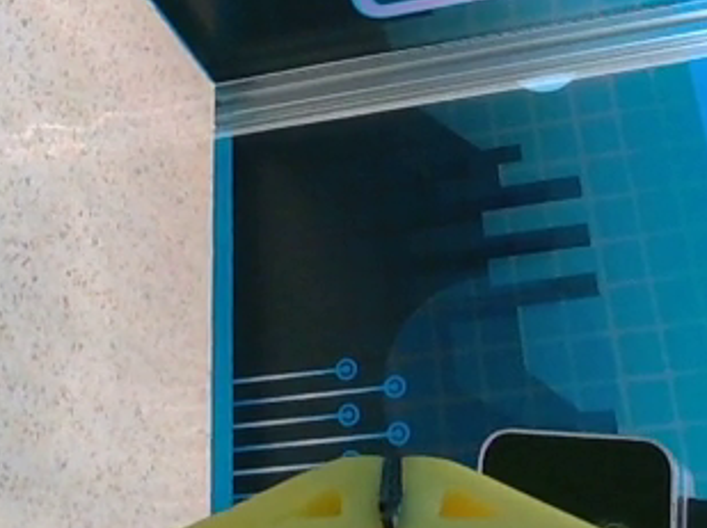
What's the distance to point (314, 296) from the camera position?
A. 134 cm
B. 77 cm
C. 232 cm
B
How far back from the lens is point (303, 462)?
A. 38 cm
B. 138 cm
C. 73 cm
C
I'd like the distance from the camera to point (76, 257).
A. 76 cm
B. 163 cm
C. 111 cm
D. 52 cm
D
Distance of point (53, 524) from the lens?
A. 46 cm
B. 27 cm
A
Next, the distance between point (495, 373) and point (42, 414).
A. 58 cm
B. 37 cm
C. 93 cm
B
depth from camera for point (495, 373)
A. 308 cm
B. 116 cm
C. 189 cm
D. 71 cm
D
